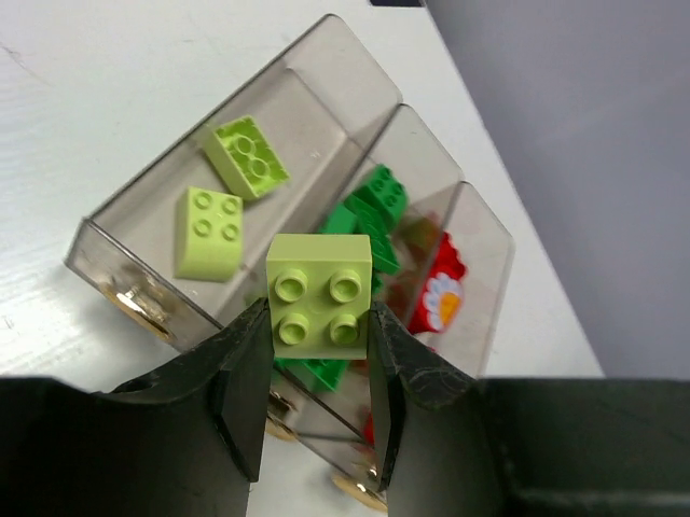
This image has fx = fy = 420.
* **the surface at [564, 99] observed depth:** 50.5 cm
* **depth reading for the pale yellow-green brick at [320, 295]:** 13.3 cm
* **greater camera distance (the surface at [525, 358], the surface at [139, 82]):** the surface at [525, 358]
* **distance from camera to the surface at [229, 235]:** 23.5 cm
